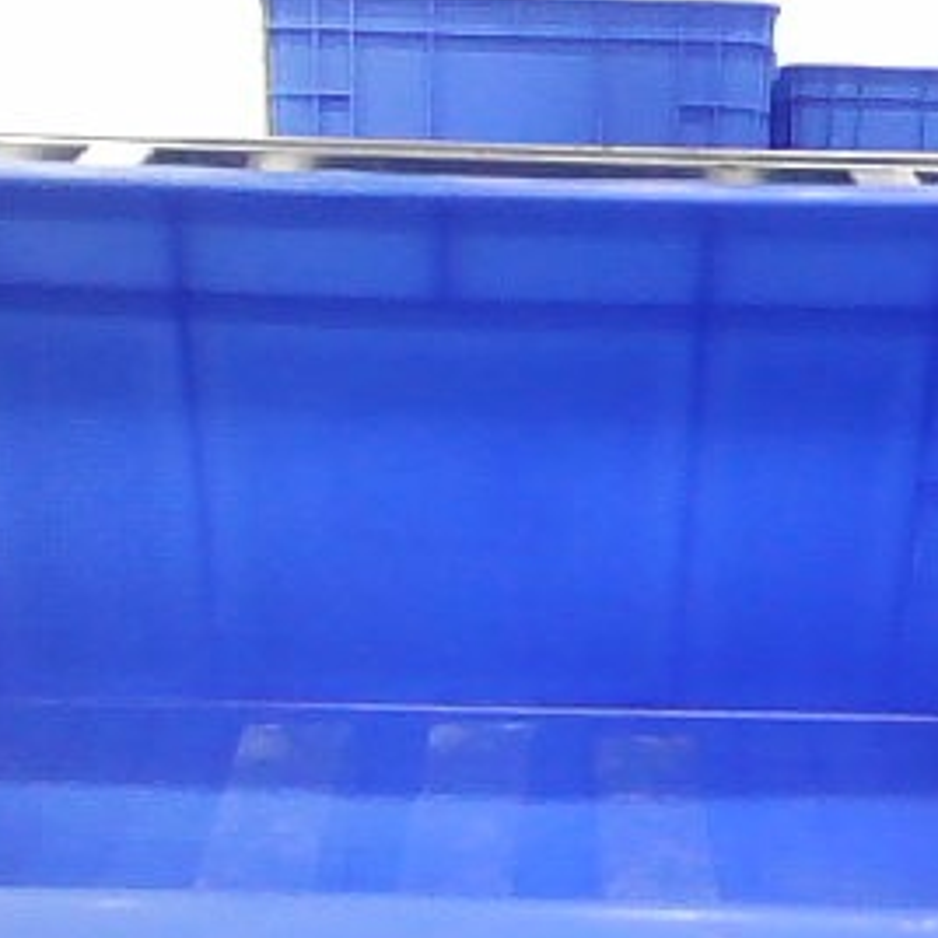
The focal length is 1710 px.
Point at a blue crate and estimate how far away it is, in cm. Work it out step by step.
Position in the image: (369, 61)
Edges: (269, 62), (769, 77)
Size in the image = √((769 - 269)² + (77 - 62)²) = 500 px
Actual size ≈ 35.8 cm
Depth = focal length · actual size / size in the image = 1710 · 35.8 / 500 = 122.4 cm
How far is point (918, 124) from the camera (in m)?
1.437
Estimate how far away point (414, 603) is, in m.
0.482
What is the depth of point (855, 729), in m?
0.494
